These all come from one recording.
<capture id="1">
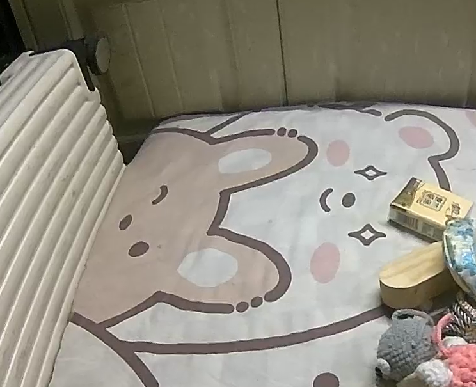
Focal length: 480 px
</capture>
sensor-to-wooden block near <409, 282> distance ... 38.4cm
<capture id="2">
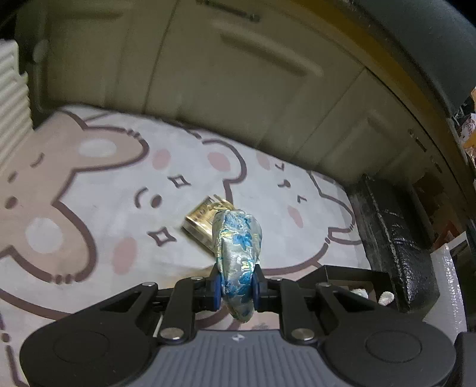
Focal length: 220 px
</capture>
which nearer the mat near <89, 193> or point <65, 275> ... point <65, 275>
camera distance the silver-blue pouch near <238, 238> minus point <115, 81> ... -18.4cm
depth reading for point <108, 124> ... 33.6cm
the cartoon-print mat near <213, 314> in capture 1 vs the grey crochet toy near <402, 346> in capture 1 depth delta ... 11.3cm
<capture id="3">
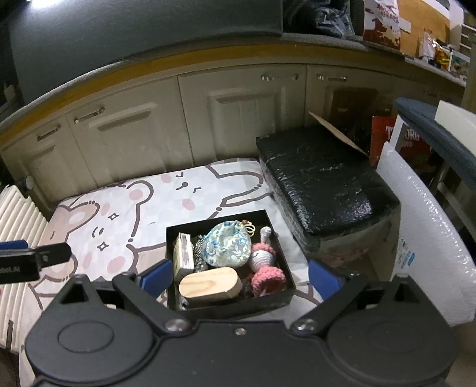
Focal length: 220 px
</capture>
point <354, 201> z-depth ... 42.3cm
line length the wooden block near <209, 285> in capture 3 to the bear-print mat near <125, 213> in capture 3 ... 37.0cm
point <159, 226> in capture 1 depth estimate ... 54.8cm
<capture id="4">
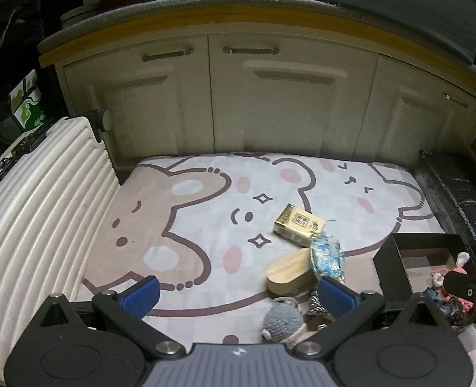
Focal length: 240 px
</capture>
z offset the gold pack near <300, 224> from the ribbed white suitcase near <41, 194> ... 11.4cm
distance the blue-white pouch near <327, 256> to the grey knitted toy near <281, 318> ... 10.2cm
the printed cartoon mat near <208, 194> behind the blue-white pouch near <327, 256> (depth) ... 18.6cm
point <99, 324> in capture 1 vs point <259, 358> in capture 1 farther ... point <99, 324> in capture 1
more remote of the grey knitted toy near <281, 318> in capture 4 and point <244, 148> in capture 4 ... point <244, 148> in capture 4
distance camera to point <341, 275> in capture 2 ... 32.0cm
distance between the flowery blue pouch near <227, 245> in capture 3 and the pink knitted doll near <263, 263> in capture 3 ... 6.9cm
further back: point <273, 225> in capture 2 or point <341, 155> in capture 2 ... point <341, 155> in capture 2
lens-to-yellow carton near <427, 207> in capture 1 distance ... 45.7cm
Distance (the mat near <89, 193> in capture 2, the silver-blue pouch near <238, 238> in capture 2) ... 24.3cm
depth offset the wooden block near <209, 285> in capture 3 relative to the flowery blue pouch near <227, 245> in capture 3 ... -6.7cm
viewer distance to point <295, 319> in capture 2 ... 6.8cm
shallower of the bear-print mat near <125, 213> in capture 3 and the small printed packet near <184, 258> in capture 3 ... the small printed packet
